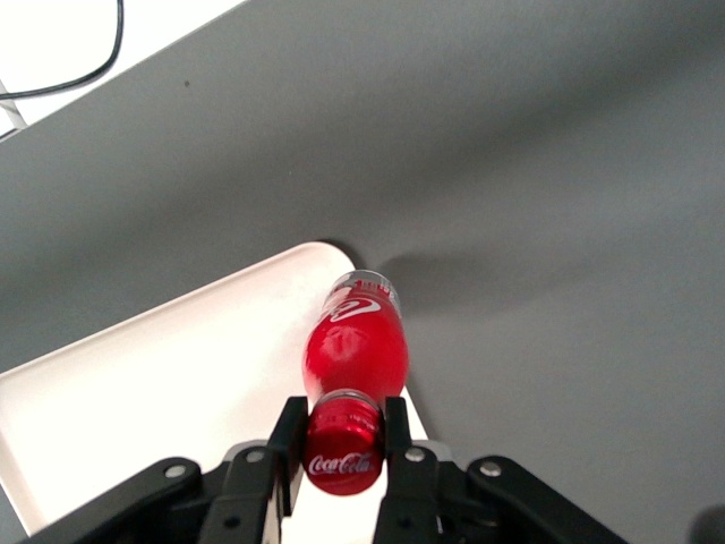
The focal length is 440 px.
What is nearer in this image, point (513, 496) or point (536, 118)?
point (513, 496)

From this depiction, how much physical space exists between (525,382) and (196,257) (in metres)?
0.292

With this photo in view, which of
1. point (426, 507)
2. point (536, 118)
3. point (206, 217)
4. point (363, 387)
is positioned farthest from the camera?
point (206, 217)

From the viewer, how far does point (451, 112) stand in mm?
337

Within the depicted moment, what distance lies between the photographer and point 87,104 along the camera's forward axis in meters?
0.353

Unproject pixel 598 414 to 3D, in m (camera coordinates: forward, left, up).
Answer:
(0.360, -0.192, -0.118)

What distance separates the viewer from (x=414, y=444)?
4.59 inches

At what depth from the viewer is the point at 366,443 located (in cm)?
12.8

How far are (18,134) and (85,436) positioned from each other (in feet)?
0.876

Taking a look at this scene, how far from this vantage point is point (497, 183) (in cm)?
34.2

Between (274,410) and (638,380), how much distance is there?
0.997ft

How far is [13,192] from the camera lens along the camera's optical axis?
366 millimetres

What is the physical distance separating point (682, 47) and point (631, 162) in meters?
0.089

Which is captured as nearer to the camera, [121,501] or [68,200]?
[121,501]

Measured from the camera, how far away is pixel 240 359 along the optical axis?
37.1cm

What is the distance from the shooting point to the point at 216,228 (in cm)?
35.9

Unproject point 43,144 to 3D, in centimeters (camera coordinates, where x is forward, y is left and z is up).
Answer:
(35.9, 26.9, 10.7)

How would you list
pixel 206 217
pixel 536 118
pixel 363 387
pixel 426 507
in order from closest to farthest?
pixel 426 507 → pixel 363 387 → pixel 536 118 → pixel 206 217

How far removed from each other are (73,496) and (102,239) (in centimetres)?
24.1

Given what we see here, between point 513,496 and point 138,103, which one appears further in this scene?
point 138,103

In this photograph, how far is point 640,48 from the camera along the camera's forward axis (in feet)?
1.063

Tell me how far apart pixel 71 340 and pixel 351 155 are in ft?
0.956

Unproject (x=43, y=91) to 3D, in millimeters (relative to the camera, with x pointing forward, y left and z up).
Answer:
(358, 269, 150)
